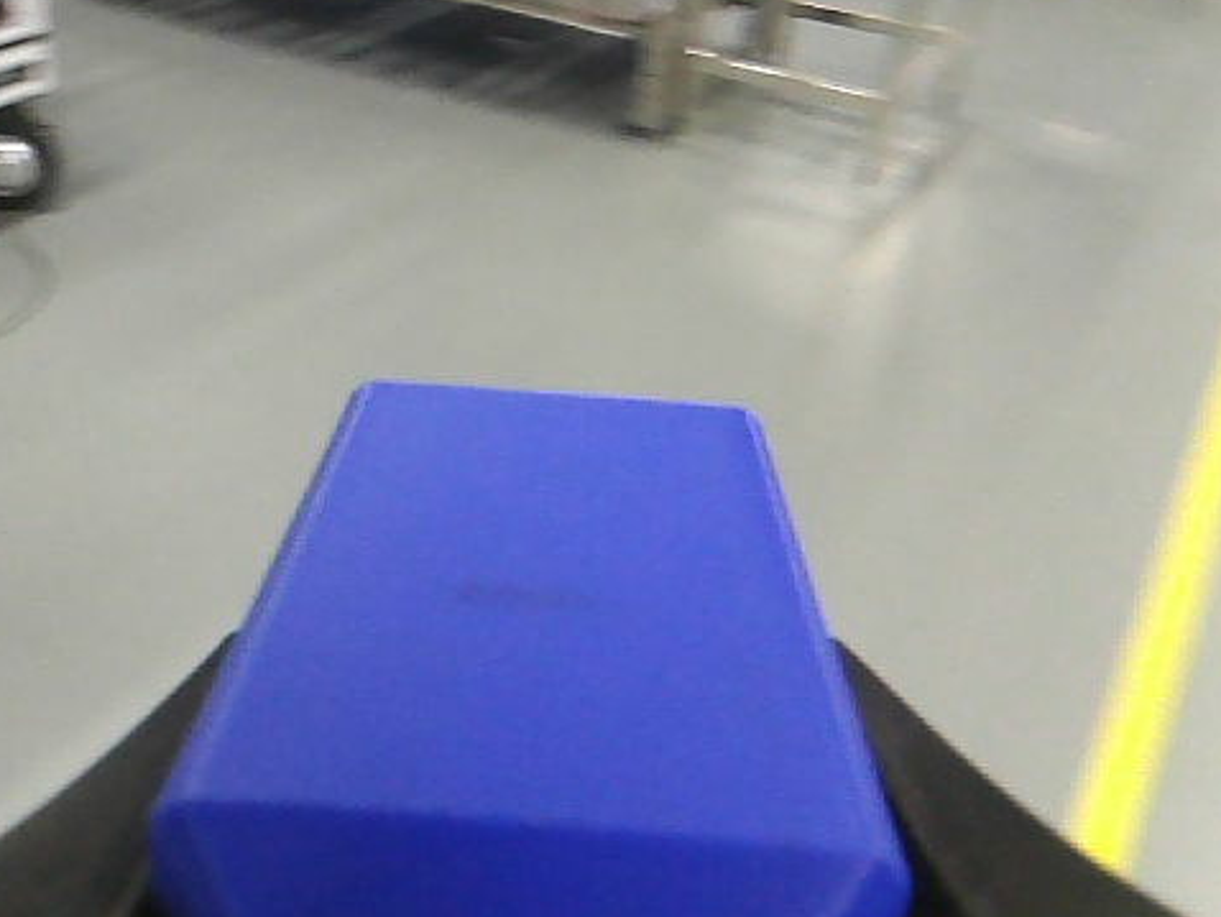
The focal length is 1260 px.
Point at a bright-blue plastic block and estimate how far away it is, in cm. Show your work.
Location: (524, 795)
Opposite edges: (201, 721), (860, 729)
Size in the image = √((860 − 201)² + (729 − 721)²) = 659 px
Physical size ≈ 4.5 cm
Depth = focal length × physical size / size in the image = 1260 × 4.5 / 659 = 8.6 cm
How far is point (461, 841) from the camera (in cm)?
7.8
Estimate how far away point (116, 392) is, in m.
1.944
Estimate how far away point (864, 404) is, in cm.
206.1
